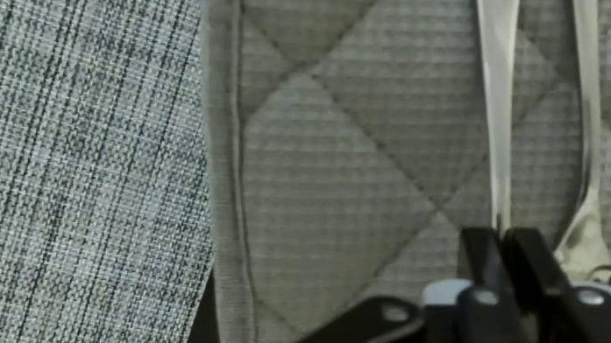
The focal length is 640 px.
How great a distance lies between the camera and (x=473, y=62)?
0.567ft

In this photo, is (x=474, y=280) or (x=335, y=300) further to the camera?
(x=335, y=300)

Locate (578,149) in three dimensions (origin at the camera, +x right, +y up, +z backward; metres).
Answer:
(0.079, 0.007, -0.179)

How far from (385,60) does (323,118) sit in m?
0.022

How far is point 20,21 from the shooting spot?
0.270 m

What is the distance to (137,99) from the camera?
0.279m

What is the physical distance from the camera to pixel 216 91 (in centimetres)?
16.9

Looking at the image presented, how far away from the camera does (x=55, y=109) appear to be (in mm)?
275

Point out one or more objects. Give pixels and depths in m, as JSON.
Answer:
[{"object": "pot holder", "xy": [351, 139], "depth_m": 0.172}, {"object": "spoon", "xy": [588, 61], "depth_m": 0.176}, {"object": "fork", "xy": [498, 35], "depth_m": 0.172}]

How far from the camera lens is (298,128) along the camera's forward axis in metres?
0.170

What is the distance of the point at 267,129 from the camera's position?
0.557 feet

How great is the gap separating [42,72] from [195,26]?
6.2 centimetres

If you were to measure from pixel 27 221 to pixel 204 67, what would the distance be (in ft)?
0.483

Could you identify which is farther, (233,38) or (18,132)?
(18,132)

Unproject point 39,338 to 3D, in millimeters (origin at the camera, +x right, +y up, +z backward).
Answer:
(-111, -71, -282)

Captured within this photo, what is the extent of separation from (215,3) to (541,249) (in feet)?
0.328

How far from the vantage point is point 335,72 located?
16.9cm

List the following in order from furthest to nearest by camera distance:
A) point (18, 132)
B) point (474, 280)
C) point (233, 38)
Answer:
point (18, 132) → point (233, 38) → point (474, 280)
